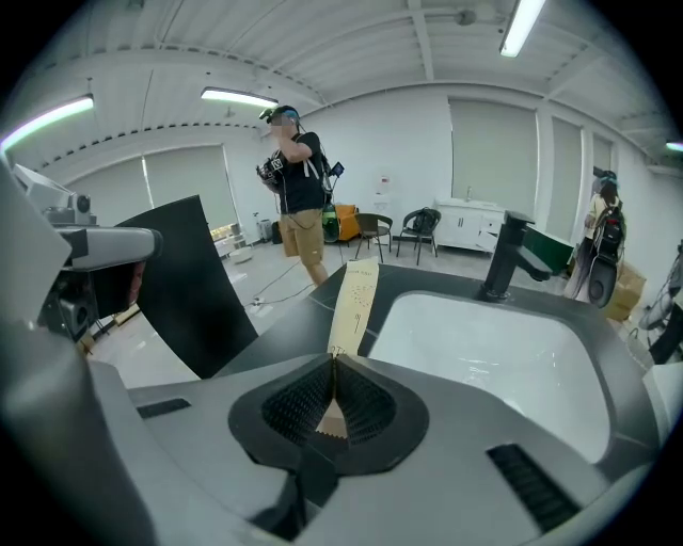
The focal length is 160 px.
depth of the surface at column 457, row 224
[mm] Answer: 1961mm.
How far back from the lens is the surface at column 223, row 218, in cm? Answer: 313.1cm.
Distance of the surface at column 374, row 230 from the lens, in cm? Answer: 210.5cm.
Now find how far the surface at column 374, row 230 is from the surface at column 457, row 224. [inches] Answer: 48.5in.
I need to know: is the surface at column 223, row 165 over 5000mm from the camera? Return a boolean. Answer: False
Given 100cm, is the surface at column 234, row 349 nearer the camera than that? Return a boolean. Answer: True
